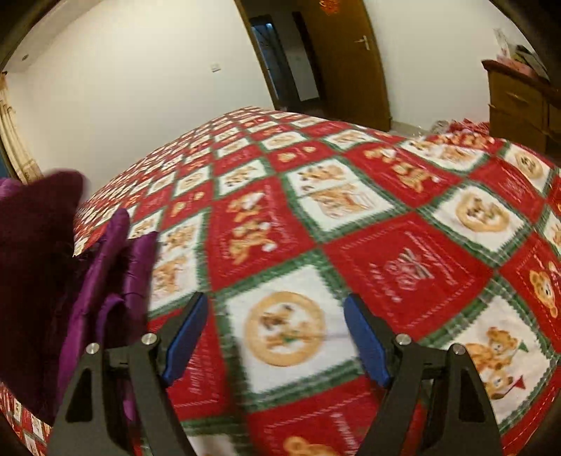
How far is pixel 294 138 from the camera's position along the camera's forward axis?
0.374 meters

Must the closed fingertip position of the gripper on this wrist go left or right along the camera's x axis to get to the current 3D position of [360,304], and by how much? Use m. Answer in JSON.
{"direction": "right", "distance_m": 0.041}

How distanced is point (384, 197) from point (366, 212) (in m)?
0.030

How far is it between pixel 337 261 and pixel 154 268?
199 mm

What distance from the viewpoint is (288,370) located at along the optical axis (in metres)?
0.107

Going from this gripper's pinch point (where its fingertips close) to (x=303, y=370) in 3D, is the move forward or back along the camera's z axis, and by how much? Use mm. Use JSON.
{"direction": "back", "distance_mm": 24}

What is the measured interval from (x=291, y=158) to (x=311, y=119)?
23.2 cm

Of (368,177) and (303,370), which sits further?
(368,177)

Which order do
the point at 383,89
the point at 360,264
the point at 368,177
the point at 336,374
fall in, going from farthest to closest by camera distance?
the point at 383,89 → the point at 368,177 → the point at 360,264 → the point at 336,374

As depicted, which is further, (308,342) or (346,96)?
(346,96)

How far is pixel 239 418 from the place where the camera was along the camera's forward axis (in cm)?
9.2

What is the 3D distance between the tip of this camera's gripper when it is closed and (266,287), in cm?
2.6

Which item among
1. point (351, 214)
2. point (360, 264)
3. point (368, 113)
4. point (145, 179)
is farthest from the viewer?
point (368, 113)

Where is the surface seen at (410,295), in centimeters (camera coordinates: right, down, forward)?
(8.6, 3.5, 11.3)

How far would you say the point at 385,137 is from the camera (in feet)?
0.964

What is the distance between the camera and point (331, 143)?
1.023ft

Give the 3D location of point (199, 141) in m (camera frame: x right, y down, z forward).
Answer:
(-0.266, -0.349, 0.674)

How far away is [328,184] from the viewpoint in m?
0.224

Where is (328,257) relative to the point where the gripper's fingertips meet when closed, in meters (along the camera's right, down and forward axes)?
(0.039, -0.023, 0.026)

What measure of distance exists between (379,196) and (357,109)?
2.392m

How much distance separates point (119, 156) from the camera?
64.15 inches

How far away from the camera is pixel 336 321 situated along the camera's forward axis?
0.120 m

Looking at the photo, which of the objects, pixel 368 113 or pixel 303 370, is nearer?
pixel 303 370

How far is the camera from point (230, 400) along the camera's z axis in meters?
0.102

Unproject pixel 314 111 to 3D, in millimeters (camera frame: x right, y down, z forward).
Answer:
(714, -2274, 3270)

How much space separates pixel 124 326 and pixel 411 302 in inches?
8.96

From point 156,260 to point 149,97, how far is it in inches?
83.40
